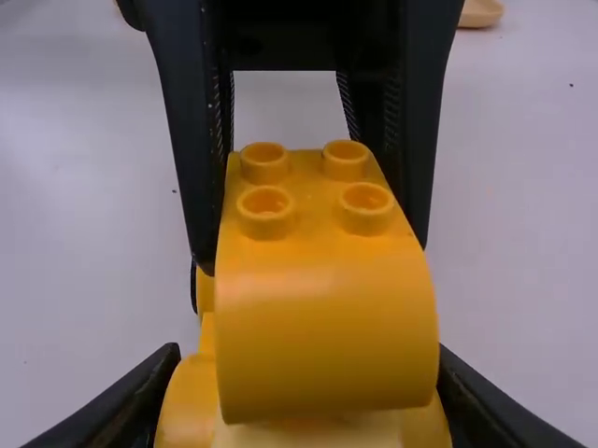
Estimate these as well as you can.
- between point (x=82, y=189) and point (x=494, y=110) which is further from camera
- point (x=494, y=110)
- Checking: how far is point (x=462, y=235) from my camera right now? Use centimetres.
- about 15.2 cm
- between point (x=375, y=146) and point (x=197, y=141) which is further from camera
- point (x=375, y=146)
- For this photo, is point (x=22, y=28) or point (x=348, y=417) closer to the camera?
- point (x=348, y=417)
